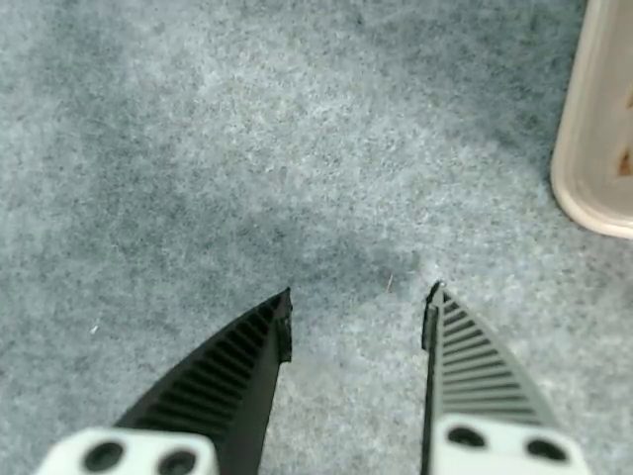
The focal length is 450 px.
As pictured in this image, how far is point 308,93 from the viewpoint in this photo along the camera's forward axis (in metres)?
0.140

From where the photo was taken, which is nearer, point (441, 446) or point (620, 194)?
point (441, 446)

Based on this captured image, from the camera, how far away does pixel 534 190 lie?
13.1 centimetres

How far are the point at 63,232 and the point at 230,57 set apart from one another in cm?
8.1

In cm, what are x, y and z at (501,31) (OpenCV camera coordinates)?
(5.5, -6.0, 13.1)

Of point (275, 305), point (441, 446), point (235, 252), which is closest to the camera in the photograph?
point (441, 446)

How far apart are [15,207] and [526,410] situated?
0.545ft

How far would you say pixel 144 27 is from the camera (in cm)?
14.8

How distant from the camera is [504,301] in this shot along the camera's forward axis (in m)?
0.131

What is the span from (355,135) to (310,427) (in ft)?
0.302

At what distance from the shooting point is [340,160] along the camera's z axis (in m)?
0.138

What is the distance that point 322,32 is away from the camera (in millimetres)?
139

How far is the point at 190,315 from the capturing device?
0.145 metres

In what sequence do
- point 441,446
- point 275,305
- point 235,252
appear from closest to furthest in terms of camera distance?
point 441,446, point 275,305, point 235,252

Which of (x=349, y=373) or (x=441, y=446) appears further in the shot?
(x=349, y=373)

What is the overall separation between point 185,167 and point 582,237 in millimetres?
122

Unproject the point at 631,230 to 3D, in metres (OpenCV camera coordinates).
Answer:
(0.088, -0.002, 0.124)

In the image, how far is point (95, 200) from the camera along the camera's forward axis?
0.151 meters

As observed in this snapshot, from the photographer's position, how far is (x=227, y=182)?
0.143m

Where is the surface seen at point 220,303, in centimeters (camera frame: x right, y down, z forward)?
(-3.1, 2.1, 14.3)

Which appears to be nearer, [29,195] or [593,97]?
[593,97]

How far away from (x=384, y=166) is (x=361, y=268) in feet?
0.105

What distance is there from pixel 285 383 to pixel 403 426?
38 millimetres
